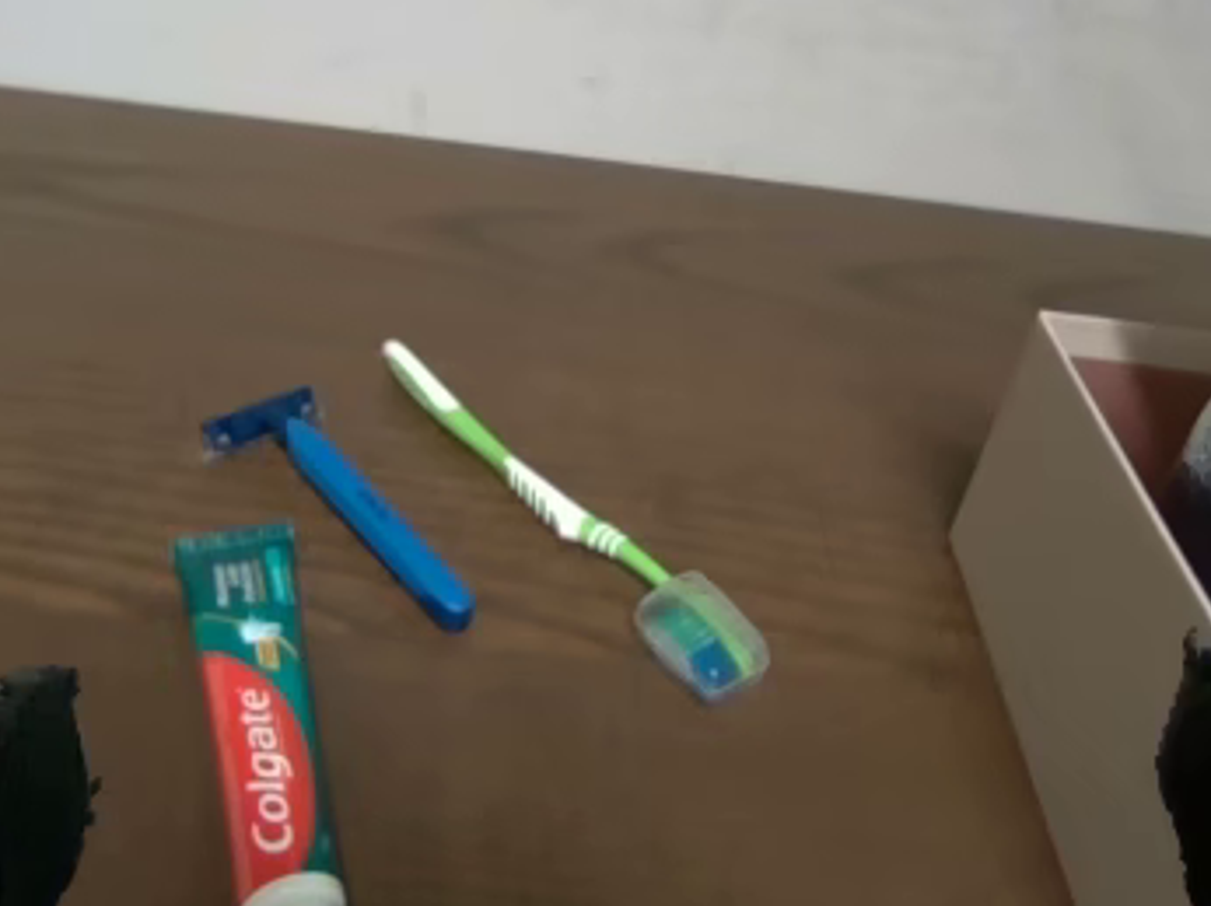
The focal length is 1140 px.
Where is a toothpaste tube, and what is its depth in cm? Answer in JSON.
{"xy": [232, 564], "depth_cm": 31.9}
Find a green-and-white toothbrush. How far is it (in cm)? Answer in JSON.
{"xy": [691, 624], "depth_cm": 32.1}
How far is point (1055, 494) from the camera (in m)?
0.322
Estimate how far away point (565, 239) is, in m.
0.540
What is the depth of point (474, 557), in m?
0.349
